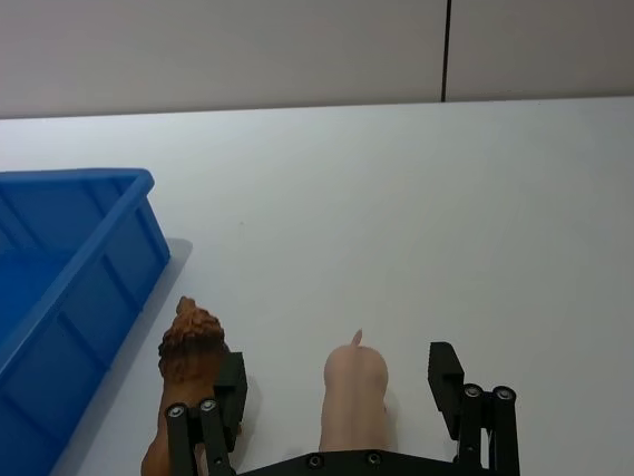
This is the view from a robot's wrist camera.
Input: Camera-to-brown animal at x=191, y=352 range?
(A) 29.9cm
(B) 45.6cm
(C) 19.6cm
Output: C
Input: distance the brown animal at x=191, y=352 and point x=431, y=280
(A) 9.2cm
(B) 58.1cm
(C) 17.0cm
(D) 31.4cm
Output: C
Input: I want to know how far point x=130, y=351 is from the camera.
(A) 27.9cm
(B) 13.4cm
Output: A
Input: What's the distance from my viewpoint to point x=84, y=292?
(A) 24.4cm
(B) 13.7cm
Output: A
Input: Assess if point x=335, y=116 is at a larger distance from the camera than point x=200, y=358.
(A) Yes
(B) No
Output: A
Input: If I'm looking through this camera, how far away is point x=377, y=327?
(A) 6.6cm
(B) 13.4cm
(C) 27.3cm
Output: C
